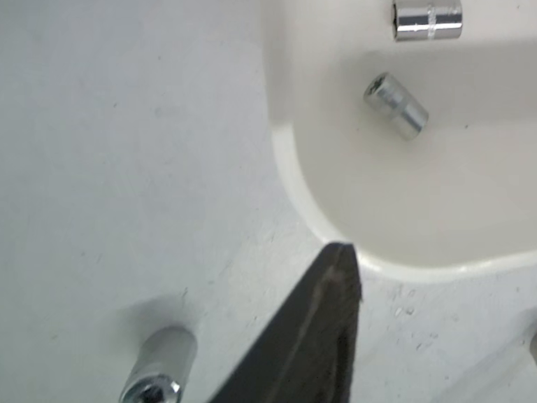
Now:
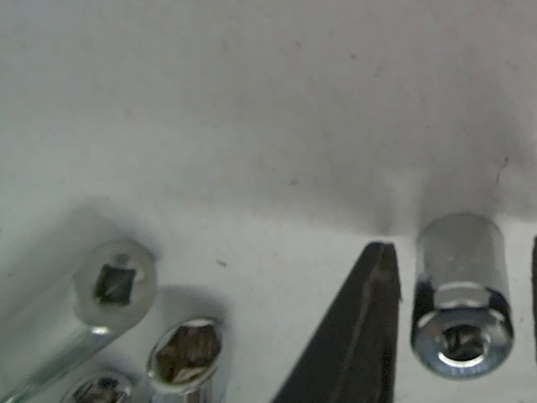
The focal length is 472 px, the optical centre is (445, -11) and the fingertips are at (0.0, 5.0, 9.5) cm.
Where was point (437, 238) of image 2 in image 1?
[146, 348]
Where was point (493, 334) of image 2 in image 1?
[167, 390]
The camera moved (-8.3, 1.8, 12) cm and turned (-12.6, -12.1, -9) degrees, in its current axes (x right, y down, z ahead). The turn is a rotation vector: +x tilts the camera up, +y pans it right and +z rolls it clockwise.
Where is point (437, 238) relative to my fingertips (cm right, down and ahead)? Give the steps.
Match in image 1: (146, 348)
Lens distortion: small
Corrected for the turn = (146, 348) rotated by (12.6, 12.1, 9) degrees = (261, 148)
Shift in x = 261 − 437 = -176 px
Pixels from centre = 261 − 445 = -184 px
Depth = (focal length × move right − pixels from centre × move ahead) ÷ shift = (472 × (-8.3) − (-184) × 12) ÷ (-176) = (-3917.6 − (-2208)) ÷ (-176) = -1709.6 ÷ (-176) = 9.7 cm
Right of the camera ≈ -0.2 cm
Down from the camera ≈ 4.8 cm
Offset = (right, down, depth) − fingertips = (-0.2, 4.8, 9.7) − (0.0, 5.0, 9.5) = (-0.2, -0.2, 0.2) cm
Would the fingertips close on that exact spot? yes
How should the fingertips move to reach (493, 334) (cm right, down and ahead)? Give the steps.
Match in image 1: (167, 390)
Lens distortion: small
Corrected for the turn = (167, 390) rotated by (12.6, 12.1, 9) degrees = (275, 182)
Shift in x = 275 − 493 = -218 px
Pixels from centre = 275 − 445 = -170 px
Depth = (focal length × move right − pixels from centre × move ahead) ÷ shift = (472 × (-8.3) − (-170) × 12) ÷ (-218) = (-3917.6 − (-2040)) ÷ (-218) = -1877.6 ÷ (-218) = 8.6 cm
Right of the camera ≈ 0.9 cm
Down from the camera ≈ 5.9 cm
Offset = (right, down, depth) − fingertips = (0.9, 5.9, 8.6) − (0.0, 5.0, 9.5) = (0.9, 0.9, -0.9) cm
Would the fingertips close on that exact spot? yes
